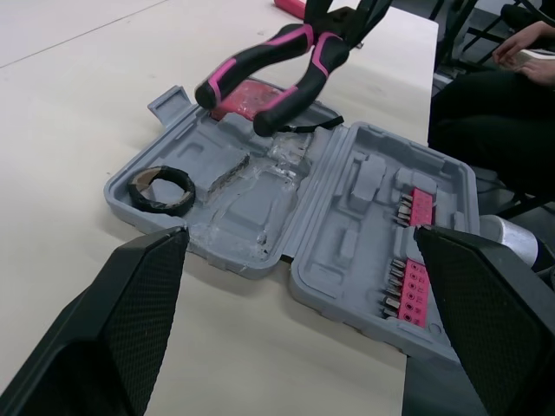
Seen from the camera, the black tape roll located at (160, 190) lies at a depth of 232 millimeters.
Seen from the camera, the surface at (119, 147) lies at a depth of 269 millimeters.
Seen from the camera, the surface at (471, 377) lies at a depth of 76 millimeters.
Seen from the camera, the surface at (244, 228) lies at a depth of 232 millimeters.
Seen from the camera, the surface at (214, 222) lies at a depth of 229 millimeters.
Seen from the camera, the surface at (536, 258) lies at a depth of 309 millimeters.
